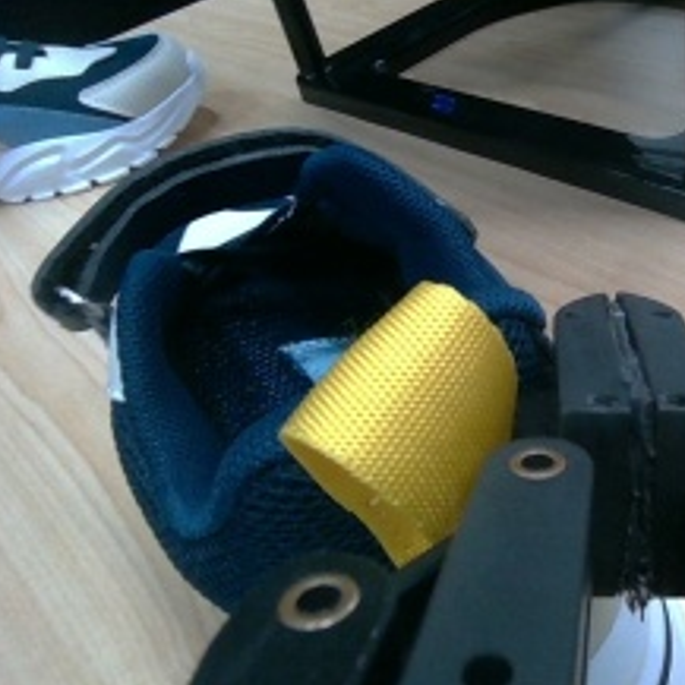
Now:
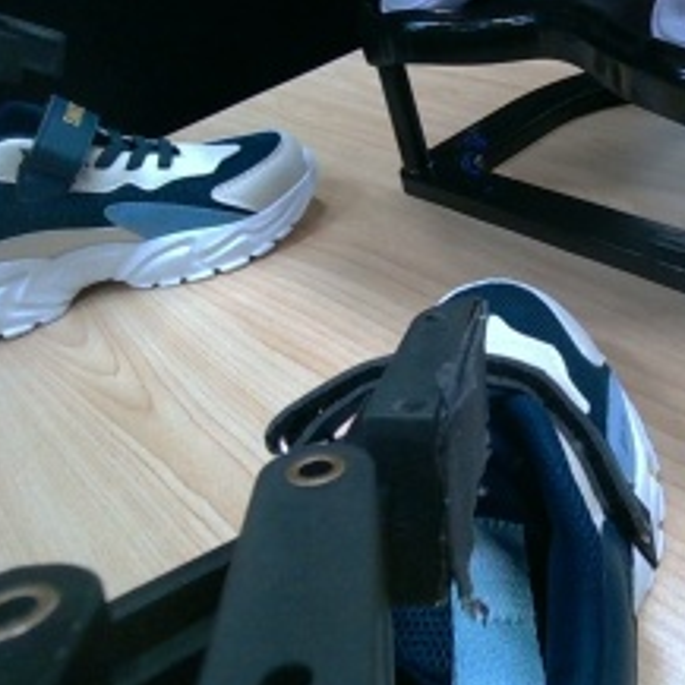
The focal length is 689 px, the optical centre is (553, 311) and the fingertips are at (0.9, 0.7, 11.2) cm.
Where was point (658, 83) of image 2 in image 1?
out of view
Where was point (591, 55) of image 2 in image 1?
out of view
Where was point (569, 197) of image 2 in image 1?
[471, 96]
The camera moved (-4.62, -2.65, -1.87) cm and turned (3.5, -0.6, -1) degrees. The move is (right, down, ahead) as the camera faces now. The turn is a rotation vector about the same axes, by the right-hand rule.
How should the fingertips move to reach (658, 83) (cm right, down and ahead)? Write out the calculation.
In image 1: out of view, so can't triangulate
Depth ≈ 23.9 cm
Right of the camera = (x - centre x) × depth / focal length = (658 - 553) × 23.9 / 689 = 3.6 cm
Down from the camera = (y - centre y) × depth / focal length = (83 - 311) × 23.9 / 689 = -7.9 cm
From the fingertips = (right, down, depth) - fingertips = (3.6, -7.9, 23.9) - (0.9, 0.7, 11.2) = (2.7, -8.6, 12.7) cm
If I closed now, would that point be between the fingertips? no
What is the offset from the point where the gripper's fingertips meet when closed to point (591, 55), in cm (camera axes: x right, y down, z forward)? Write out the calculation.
In image 1: out of view, so can't triangulate
Depth ≈ 27.0 cm
Right of the camera = (x - centre x) × depth / focal length = (591 - 553) × 27.0 / 689 = 1.5 cm
Down from the camera = (y - centre y) × depth / focal length = (55 - 311) × 27.0 / 689 = -10.0 cm
From the fingertips = (right, down, depth) - fingertips = (1.5, -10.0, 27.0) - (0.9, 0.7, 11.2) = (0.6, -10.7, 15.8) cm
If I closed now, would that point be between the fingertips? no
